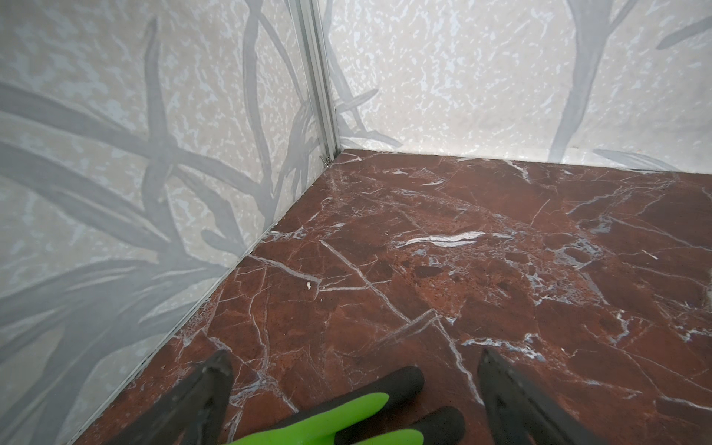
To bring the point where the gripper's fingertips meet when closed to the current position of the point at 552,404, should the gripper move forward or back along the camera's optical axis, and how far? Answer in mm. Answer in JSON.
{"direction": "back", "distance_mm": 29}

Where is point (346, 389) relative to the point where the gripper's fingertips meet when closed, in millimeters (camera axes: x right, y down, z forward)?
(-5, 65, 90)

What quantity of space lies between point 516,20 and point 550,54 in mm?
62

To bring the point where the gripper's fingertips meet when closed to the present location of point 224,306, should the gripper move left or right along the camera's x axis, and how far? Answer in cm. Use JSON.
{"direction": "left", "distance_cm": 13.2}

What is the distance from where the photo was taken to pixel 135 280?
26.1 centimetres

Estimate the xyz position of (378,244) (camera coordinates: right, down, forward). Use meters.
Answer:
(0.027, 0.025, 0.289)

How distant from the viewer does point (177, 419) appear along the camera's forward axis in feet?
0.222

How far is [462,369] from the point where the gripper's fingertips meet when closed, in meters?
0.130

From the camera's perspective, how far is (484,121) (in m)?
0.403

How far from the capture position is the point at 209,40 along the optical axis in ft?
0.954

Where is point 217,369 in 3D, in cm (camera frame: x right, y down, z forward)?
(-4.7, 4.7, 8.6)

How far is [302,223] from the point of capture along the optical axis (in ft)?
1.106

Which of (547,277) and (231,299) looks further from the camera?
(231,299)

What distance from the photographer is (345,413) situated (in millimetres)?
155

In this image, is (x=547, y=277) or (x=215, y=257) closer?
(x=547, y=277)

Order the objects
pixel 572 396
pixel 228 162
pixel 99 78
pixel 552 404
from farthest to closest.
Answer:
1. pixel 228 162
2. pixel 99 78
3. pixel 572 396
4. pixel 552 404

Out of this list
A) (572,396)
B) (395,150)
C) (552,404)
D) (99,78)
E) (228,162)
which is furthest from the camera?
(395,150)

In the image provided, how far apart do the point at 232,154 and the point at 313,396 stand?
29.3 centimetres

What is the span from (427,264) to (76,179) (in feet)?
1.063

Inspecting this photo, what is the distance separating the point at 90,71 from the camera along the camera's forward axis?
20.9cm

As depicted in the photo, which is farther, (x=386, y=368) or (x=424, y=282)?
(x=424, y=282)

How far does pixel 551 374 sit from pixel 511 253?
10.8 centimetres

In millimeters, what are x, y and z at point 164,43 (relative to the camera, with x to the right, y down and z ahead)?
(-193, -169, 253)

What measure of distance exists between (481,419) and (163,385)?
0.243 metres

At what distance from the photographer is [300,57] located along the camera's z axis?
0.425 m

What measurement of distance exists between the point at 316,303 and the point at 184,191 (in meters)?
0.201

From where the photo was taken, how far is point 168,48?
256mm
